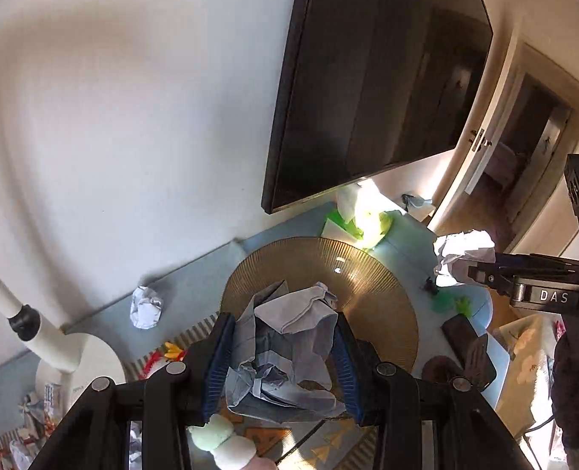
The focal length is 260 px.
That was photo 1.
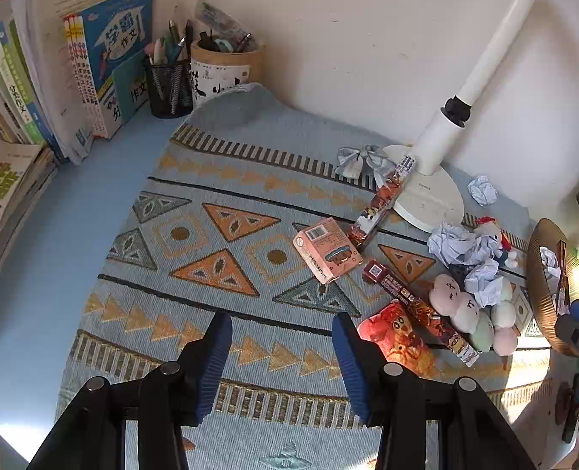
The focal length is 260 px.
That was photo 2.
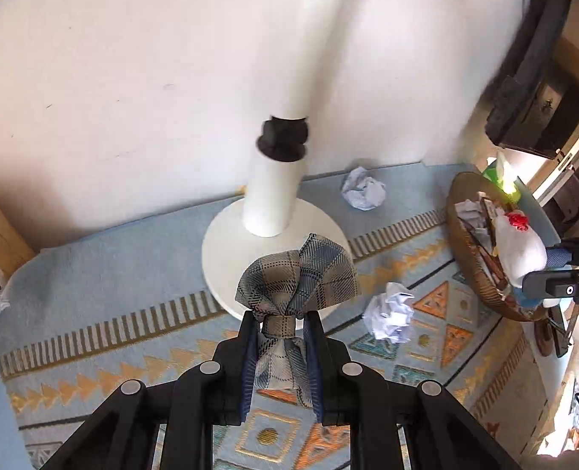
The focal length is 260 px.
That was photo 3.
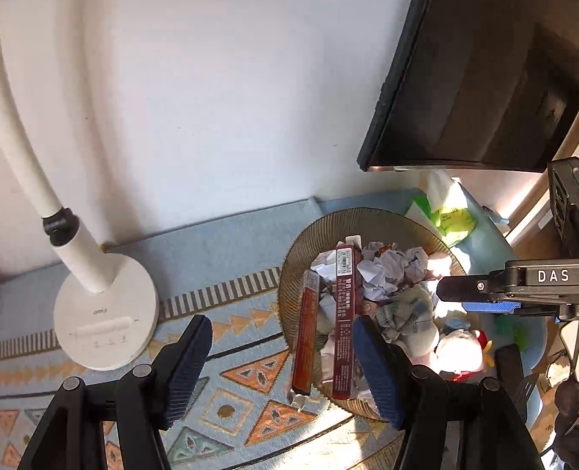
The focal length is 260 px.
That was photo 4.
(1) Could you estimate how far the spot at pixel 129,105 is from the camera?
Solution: Around 180 millimetres.
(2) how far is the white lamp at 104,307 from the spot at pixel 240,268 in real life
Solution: Roughly 176 millimetres.
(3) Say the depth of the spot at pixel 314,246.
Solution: 284 millimetres.
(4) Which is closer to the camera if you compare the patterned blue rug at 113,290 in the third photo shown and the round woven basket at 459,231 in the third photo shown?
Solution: The nearer one is the patterned blue rug.
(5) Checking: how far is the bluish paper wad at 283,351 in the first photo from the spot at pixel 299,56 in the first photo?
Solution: That's roughly 219 millimetres.
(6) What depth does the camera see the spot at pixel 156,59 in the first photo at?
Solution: The depth is 182 millimetres.
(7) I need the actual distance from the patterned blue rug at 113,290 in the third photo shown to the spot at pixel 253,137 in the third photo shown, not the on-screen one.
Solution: Best guess: 221 millimetres.
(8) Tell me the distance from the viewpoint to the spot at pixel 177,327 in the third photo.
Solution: It's 231 millimetres away.
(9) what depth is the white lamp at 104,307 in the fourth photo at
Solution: Approximately 238 millimetres.
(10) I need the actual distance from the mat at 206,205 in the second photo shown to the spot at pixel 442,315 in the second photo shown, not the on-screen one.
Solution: Roughly 275 millimetres.
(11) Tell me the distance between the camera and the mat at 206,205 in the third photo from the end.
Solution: I'd say 268 millimetres.
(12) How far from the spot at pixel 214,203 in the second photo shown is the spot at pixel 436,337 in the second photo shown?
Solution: I get 283 millimetres.
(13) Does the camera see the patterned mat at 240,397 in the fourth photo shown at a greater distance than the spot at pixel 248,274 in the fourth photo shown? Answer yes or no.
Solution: no
